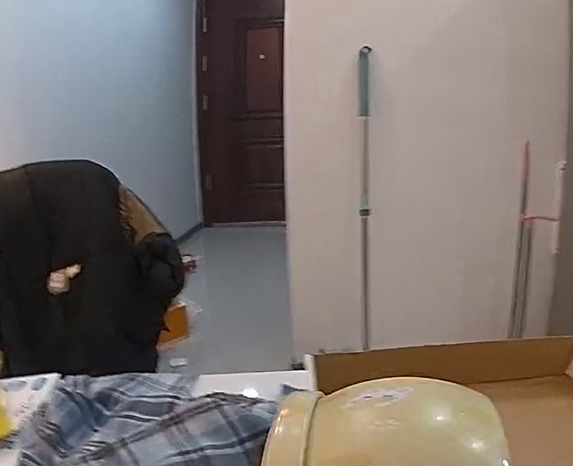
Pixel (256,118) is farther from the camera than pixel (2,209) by 9.9ft.
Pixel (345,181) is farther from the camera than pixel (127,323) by 0.9ft.
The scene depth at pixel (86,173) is 4.6ft.
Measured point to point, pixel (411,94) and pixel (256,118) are 9.3ft apart.
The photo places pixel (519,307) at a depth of 4.8ft.
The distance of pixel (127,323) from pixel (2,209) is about 1.6ft.
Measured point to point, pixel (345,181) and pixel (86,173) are 2.7ft apart.
